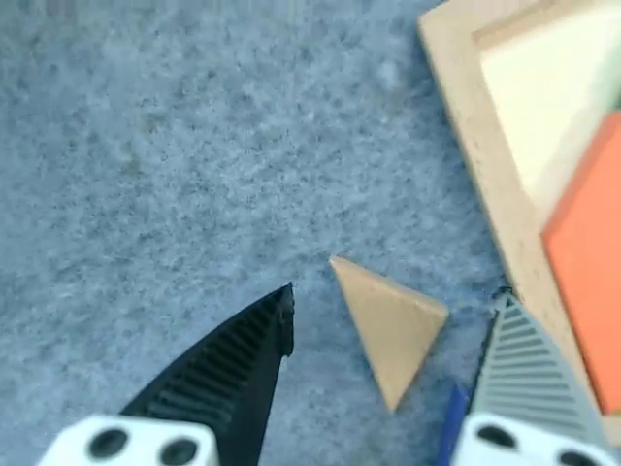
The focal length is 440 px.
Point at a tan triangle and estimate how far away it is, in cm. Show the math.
Position in the image: (400, 320)
Opposite edges: (359, 335), (441, 303)
Size in the image = sqrt((441 - 359)**2 + (335 - 303)**2) = 88 px
Real size ~ 2.5 cm
Distance = focal length * real size / size in the image = 440 * 2.5 / 88 = 12.5 cm
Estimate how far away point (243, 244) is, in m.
0.13
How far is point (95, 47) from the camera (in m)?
0.13
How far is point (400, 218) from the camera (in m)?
0.12
